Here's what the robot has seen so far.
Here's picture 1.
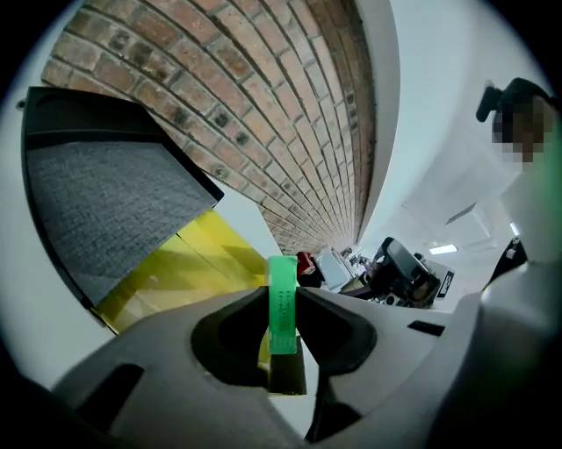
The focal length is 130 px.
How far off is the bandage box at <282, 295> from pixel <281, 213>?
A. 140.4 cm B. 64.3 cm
B.
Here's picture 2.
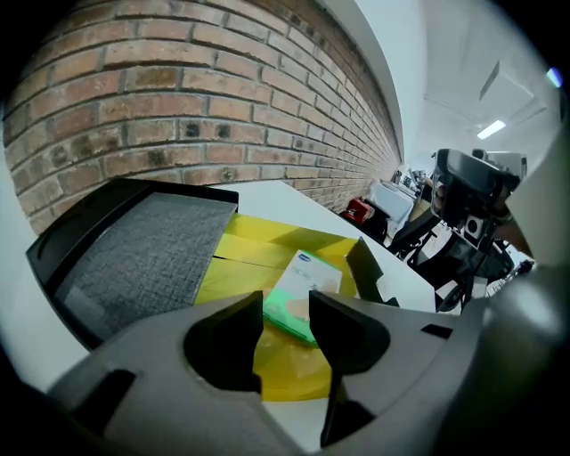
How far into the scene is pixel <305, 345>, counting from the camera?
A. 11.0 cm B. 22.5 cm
A.
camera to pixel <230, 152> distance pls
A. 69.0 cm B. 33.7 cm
B.
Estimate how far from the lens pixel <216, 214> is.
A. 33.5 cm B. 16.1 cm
B.
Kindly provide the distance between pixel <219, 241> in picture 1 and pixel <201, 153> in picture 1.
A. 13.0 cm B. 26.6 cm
B.
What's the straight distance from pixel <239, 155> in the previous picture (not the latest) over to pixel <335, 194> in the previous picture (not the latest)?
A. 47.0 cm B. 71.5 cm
B.
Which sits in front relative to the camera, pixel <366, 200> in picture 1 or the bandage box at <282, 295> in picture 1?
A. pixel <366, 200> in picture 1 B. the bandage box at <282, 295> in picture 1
B.
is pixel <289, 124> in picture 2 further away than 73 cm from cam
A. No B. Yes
A.
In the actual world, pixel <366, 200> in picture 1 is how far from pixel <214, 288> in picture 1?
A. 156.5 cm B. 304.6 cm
A.
